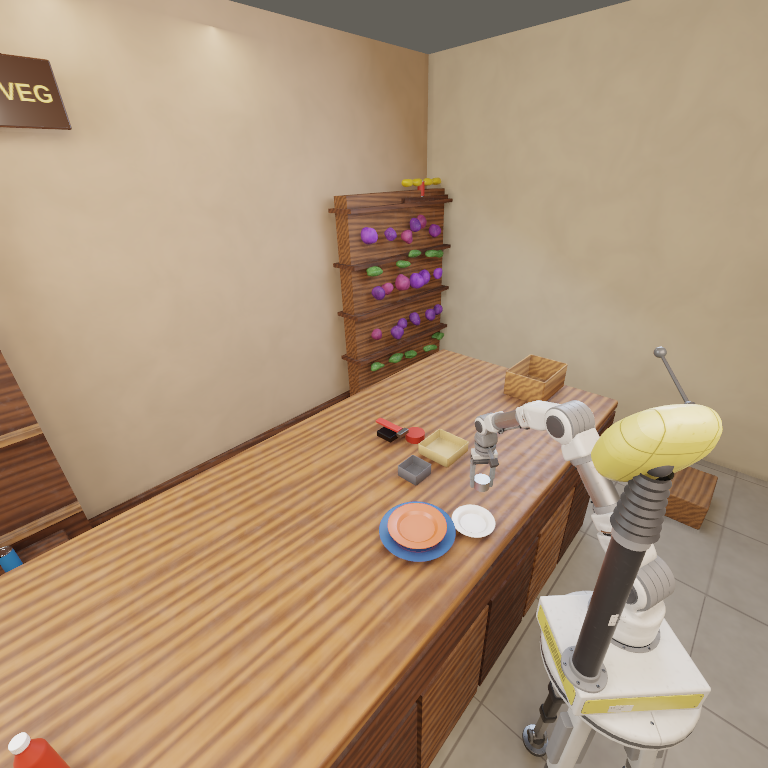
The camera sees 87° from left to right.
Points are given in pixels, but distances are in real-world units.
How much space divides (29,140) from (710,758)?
3774mm

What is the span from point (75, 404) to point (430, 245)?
2.969m

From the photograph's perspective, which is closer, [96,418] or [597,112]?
[96,418]

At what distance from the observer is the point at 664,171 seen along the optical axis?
256.5 cm

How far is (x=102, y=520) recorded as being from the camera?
2472 millimetres

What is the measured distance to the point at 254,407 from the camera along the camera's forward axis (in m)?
3.103

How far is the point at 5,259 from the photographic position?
185.5 centimetres

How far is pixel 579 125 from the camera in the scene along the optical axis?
2.787 meters

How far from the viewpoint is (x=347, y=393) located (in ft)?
12.385

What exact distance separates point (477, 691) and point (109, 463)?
2.359 metres

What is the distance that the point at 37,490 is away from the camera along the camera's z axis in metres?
2.021

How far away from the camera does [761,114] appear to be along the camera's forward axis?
7.216 feet

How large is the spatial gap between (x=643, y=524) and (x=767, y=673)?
1995mm

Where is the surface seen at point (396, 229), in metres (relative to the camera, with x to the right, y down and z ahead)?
(0.104, -1.287, 3.334)

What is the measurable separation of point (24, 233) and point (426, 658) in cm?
244.4

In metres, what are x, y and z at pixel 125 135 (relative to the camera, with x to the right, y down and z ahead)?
(-1.317, -1.267, 2.039)

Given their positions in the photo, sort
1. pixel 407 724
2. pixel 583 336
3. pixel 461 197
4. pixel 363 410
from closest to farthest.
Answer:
pixel 407 724
pixel 363 410
pixel 583 336
pixel 461 197

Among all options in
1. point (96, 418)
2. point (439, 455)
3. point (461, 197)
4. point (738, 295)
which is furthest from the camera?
point (461, 197)

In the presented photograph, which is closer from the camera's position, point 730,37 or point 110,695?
point 110,695

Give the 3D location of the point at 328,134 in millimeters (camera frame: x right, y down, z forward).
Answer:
(-398, -1791, 2872)

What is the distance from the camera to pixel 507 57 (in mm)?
2940

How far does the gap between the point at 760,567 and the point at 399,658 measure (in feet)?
7.744

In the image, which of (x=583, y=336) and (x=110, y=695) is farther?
(x=583, y=336)
